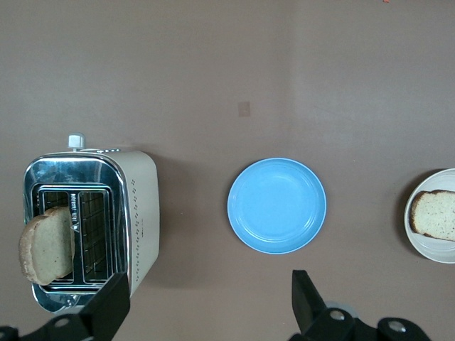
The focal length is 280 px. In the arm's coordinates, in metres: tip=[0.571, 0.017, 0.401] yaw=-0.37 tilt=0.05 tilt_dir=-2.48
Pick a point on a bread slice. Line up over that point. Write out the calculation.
Bread slice: at (46, 243)
Going straight down, the gripper lands at: (229, 178)
Gap right in the picture ~ -0.250 m
Gap up in the picture ~ -0.056 m
Picture right, in the arm's axes = (cos(yaw), sin(yaw)) = (cos(-0.37), sin(-0.37)) = (0.932, -0.362)
Picture up, in the arm's axes = (-sin(yaw), cos(yaw)) = (0.362, 0.932)
Move = gap right * picture right + gap up * picture up = -0.250 * (0.932, -0.362) + (-0.056) * (0.362, 0.932) = (-0.253, 0.038) m
New position = tip + move = (0.571, 0.017) + (-0.253, 0.038) = (0.318, 0.055) m
Length of the move = sqrt((-0.253)**2 + 0.038**2) = 0.256 m
Already lined up (within 0.02 m)? 0.256 >= 0.02, so no
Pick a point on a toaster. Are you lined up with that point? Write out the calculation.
Toaster: at (108, 186)
Going straight down, the gripper lands at: (229, 178)
Gap right in the picture ~ -0.167 m
Gap up in the picture ~ 0.019 m (measured parallel to the ground, though from here the point appears below the landing spot)
Picture right, in the arm's axes = (cos(yaw), sin(yaw)) = (cos(-0.37), sin(-0.37)) = (0.932, -0.362)
Picture up, in the arm's axes = (-sin(yaw), cos(yaw)) = (0.362, 0.932)
Move = gap right * picture right + gap up * picture up = -0.167 * (0.932, -0.362) + 0.019 * (0.362, 0.932) = (-0.149, 0.078) m
New position = tip + move = (0.571, 0.017) + (-0.149, 0.078) = (0.422, 0.095) m
Length of the move = sqrt((-0.149)**2 + 0.078**2) = 0.168 m
Lined up (within 0.02 m)? 0.168 >= 0.02, so no
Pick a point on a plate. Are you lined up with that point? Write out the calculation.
Plate: at (277, 202)
Going straight down, the gripper lands at: (229, 178)
Gap right in the picture ~ 0.097 m
Gap up in the picture ~ -0.051 m
Picture right, in the arm's axes = (cos(yaw), sin(yaw)) = (cos(-0.37), sin(-0.37)) = (0.932, -0.362)
Picture up, in the arm's axes = (-sin(yaw), cos(yaw)) = (0.362, 0.932)
Move = gap right * picture right + gap up * picture up = 0.097 * (0.932, -0.362) + (-0.051) * (0.362, 0.932) = (0.072, -0.083) m
New position = tip + move = (0.571, 0.017) + (0.072, -0.083) = (0.643, -0.066) m
Length of the move = sqrt(0.072**2 + (-0.083)**2) = 0.110 m
Lined up (within 0.02 m)? 0.110 >= 0.02, so no
